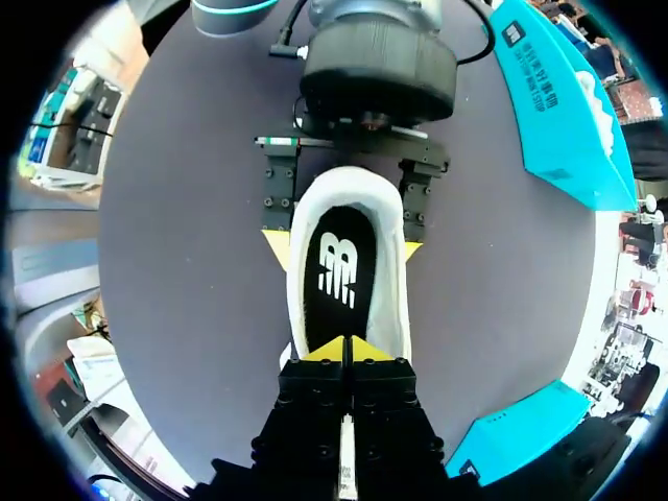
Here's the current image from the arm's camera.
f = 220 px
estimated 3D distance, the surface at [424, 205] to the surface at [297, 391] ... 14.0 centimeters
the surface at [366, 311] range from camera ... 17.7 centimeters
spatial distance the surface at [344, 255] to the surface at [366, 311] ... 5.0 centimeters
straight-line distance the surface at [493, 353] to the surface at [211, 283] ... 36.6 centimeters
